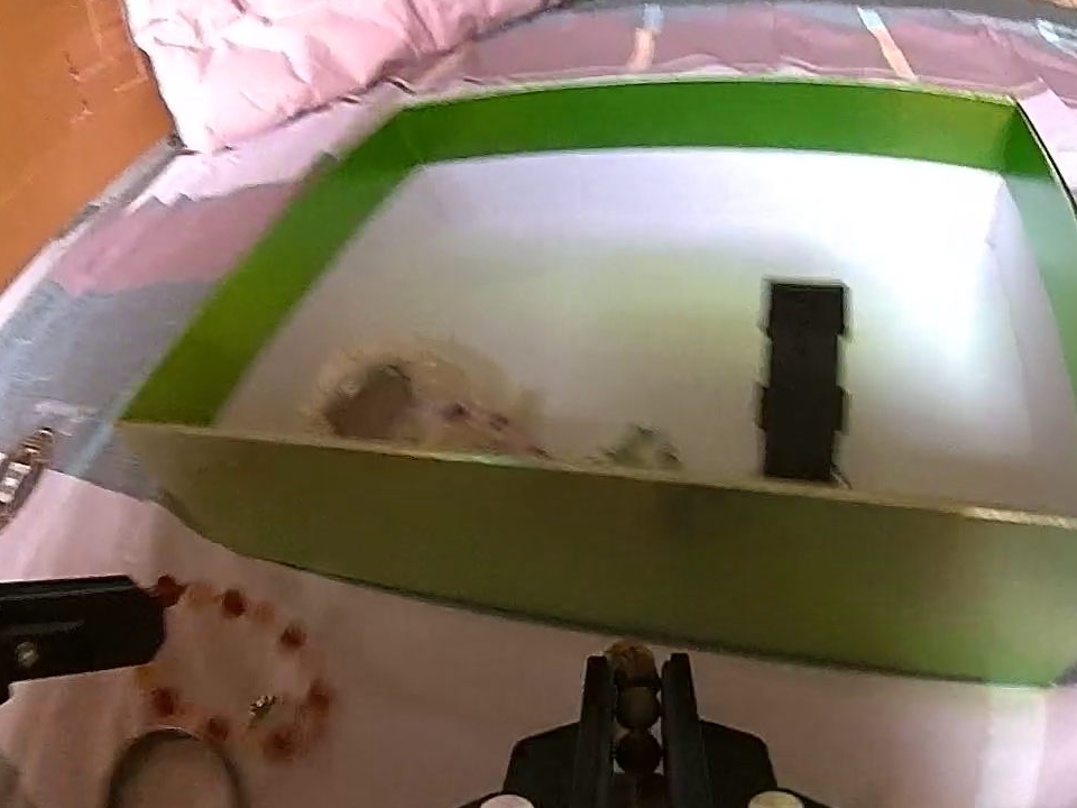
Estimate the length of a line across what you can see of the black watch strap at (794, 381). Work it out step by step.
Real size ≈ 1.9 cm
Endpoints: (761, 380), (842, 383)
Size in the image = √((842 - 761)² + (383 - 380)²) = 81 px
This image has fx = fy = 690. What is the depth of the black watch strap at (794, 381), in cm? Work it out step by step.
Distance = focal length × real size / size in the image = 690 × 1.9 / 81 = 16.2 cm
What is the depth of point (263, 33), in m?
0.48
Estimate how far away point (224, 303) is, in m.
0.20
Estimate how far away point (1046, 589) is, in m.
0.12
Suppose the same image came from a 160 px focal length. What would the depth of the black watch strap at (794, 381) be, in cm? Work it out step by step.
Distance = focal length × real size / size in the image = 160 × 1.9 / 81 = 3.8 cm
